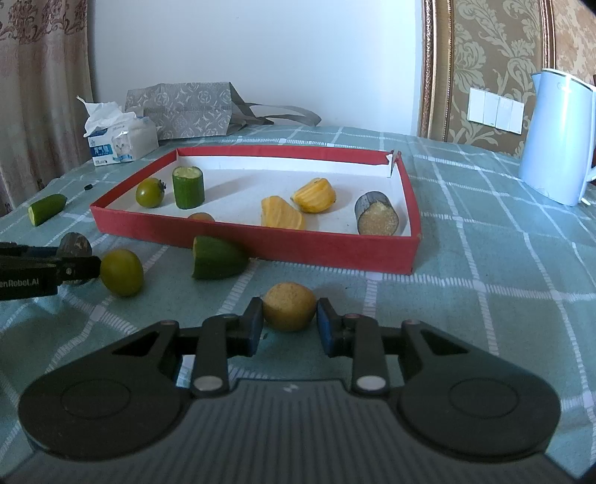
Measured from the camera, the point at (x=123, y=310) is 171 millimetres away.
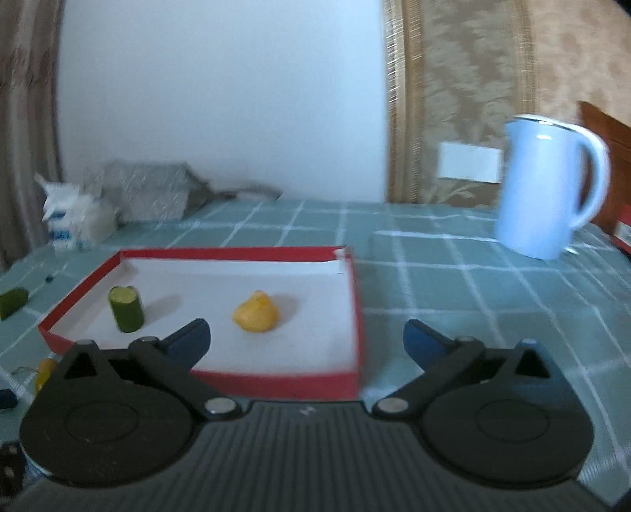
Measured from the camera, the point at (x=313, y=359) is 233 millimetres away.
